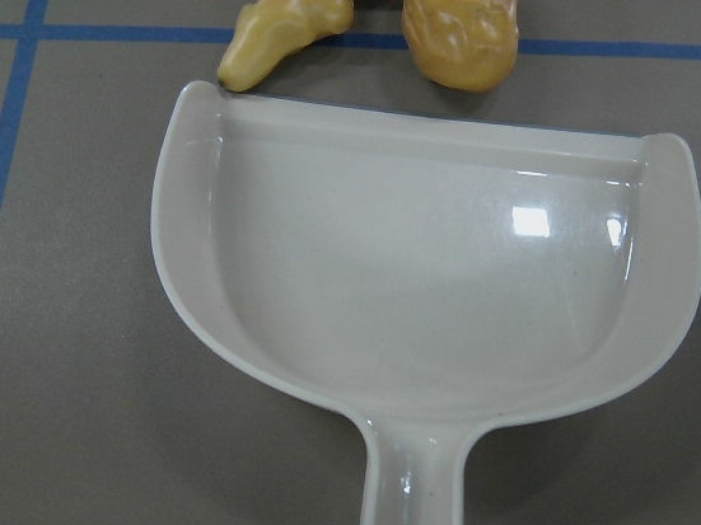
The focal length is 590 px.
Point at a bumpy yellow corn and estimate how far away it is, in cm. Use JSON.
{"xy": [462, 41], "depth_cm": 27.7}
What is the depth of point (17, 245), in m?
0.271
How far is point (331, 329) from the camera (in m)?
0.265
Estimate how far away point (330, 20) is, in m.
0.299
